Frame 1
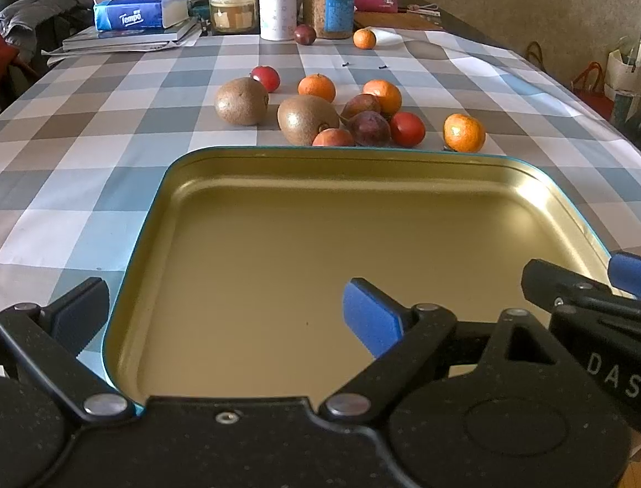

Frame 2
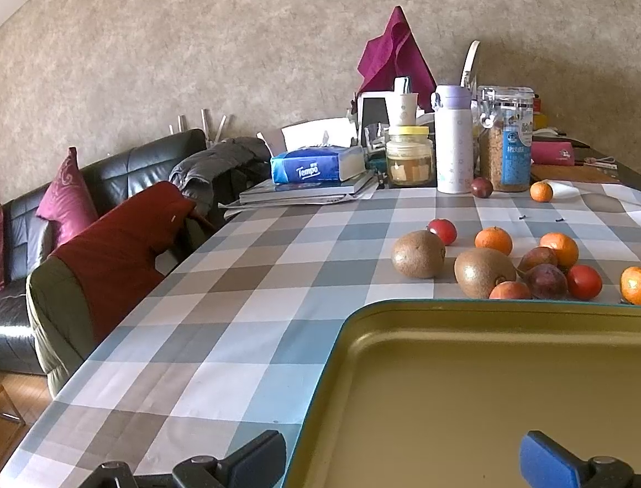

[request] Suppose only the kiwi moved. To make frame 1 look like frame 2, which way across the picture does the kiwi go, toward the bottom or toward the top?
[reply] toward the bottom
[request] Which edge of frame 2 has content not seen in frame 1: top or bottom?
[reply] top
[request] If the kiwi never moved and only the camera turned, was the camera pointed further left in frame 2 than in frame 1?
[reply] yes
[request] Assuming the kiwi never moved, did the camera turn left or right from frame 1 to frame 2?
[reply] left
